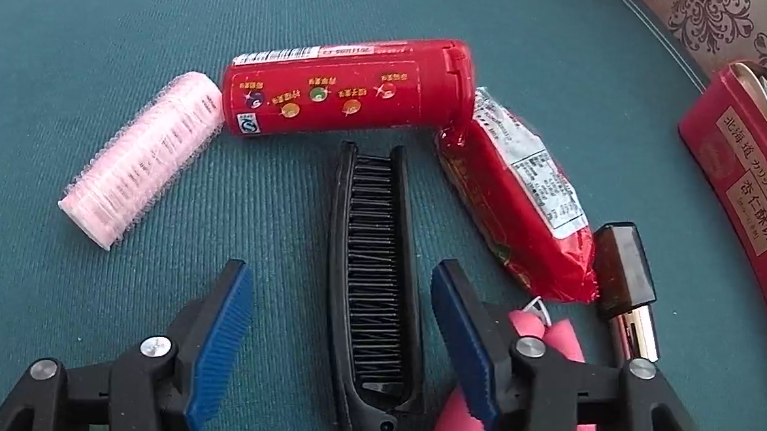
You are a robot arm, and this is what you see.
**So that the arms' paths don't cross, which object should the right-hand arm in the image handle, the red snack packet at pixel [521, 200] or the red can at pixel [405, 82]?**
the red snack packet

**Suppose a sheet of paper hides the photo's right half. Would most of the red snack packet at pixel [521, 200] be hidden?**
yes

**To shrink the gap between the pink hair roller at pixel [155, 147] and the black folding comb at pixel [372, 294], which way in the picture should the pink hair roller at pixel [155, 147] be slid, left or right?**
right

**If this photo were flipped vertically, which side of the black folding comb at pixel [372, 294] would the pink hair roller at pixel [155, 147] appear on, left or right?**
left

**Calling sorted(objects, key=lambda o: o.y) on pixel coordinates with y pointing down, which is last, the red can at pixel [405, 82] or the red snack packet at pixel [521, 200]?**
the red snack packet

